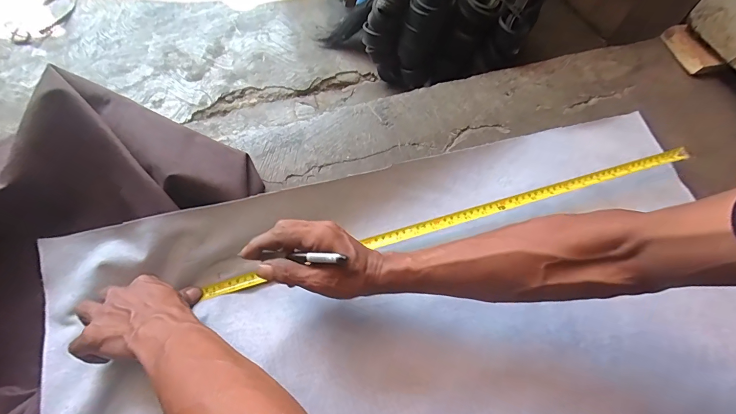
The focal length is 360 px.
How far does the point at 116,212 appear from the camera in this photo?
44.0 cm

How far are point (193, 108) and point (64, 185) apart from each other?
37.7 centimetres

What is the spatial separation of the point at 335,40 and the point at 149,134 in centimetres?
50.7

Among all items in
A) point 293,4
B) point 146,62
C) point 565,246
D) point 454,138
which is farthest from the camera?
point 293,4

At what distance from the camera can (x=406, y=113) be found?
60.0 centimetres

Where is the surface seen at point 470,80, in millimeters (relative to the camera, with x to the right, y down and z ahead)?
(183, -227, 642)

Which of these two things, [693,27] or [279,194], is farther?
[693,27]

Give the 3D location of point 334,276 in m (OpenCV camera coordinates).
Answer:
(-0.034, 0.071, 0.366)

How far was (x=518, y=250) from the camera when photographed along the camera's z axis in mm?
344

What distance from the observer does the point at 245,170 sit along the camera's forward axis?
0.498m

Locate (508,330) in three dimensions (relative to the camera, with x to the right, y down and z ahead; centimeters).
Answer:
(18.0, 15.8, 46.0)

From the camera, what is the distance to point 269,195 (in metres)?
0.461

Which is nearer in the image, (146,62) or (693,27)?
(693,27)

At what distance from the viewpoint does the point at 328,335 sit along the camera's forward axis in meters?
0.437

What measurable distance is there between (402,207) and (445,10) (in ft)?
1.171

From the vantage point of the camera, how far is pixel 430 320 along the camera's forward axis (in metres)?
0.461

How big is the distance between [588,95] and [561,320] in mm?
396

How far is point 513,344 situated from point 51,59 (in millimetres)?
1091

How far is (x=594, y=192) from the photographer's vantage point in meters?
0.519

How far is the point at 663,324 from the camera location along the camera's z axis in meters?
0.466

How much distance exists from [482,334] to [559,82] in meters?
0.459

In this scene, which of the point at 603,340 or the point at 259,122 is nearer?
the point at 603,340

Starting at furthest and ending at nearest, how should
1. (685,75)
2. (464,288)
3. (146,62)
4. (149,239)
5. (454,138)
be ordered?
1. (146,62)
2. (685,75)
3. (454,138)
4. (149,239)
5. (464,288)
